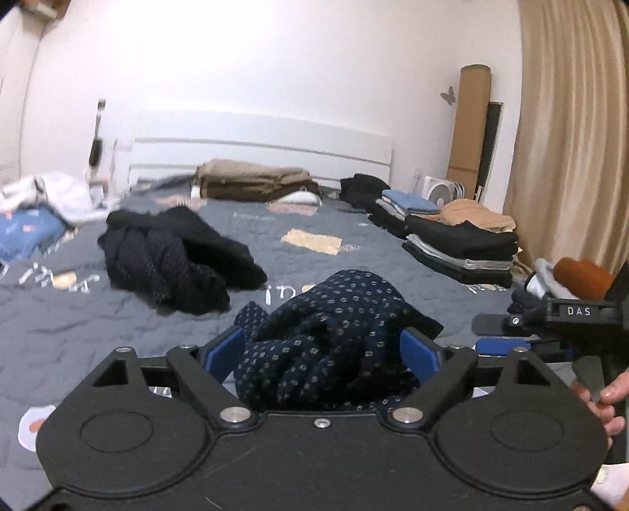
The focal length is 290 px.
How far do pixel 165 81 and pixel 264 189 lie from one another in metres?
1.006

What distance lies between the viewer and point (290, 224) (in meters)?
1.120

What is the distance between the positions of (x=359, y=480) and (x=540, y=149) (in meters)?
1.853

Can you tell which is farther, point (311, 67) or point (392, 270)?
point (311, 67)

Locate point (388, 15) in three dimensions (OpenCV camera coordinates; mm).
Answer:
(467, -1755, 1520)

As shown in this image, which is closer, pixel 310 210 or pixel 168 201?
pixel 168 201

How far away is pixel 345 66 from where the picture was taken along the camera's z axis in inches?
63.81

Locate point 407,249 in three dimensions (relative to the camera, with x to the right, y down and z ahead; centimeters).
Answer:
(29.7, -3.8, 100.8)

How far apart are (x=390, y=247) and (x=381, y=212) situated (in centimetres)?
35.3

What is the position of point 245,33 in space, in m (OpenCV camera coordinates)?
(-0.489, -1.418, 1.384)

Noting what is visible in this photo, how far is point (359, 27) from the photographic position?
1.527 metres

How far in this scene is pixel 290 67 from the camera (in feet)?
5.061

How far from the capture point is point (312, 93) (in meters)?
1.641

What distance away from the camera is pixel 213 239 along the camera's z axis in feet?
1.655

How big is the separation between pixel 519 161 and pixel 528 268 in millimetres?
659

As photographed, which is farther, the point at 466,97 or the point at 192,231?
the point at 466,97

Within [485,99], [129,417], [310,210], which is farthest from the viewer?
[485,99]

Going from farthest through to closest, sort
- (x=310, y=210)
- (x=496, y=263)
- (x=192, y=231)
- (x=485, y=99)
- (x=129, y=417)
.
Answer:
1. (x=485, y=99)
2. (x=310, y=210)
3. (x=496, y=263)
4. (x=192, y=231)
5. (x=129, y=417)

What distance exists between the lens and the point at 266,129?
162.3 cm

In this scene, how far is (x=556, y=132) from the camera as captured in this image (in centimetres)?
111.3

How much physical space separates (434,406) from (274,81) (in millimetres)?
1903

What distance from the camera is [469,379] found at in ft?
0.262

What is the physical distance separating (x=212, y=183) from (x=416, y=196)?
0.989 m
